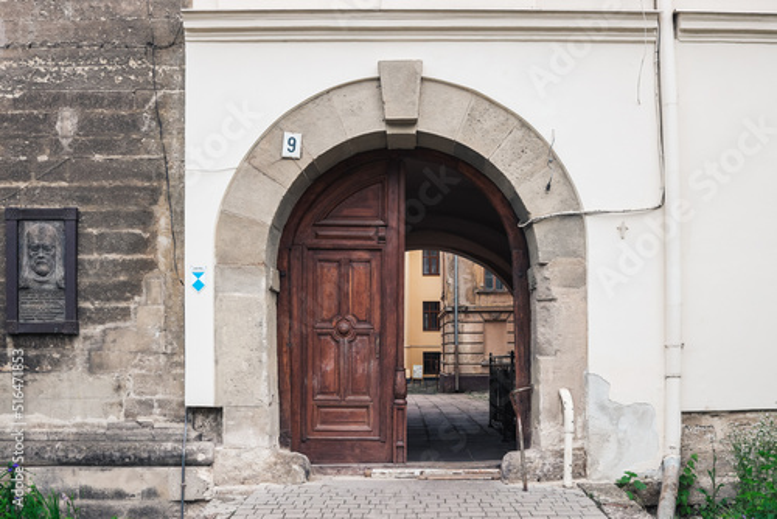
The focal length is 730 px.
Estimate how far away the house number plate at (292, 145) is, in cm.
571.9
